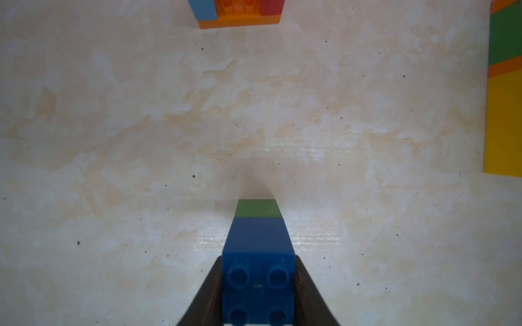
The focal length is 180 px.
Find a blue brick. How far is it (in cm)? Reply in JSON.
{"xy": [258, 250], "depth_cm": 8.0}
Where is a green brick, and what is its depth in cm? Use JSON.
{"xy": [251, 207], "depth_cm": 14.2}
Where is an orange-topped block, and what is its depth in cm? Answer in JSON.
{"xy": [238, 12], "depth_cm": 13.5}
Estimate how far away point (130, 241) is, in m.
0.153
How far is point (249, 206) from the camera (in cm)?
14.3
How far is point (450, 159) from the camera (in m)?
0.159
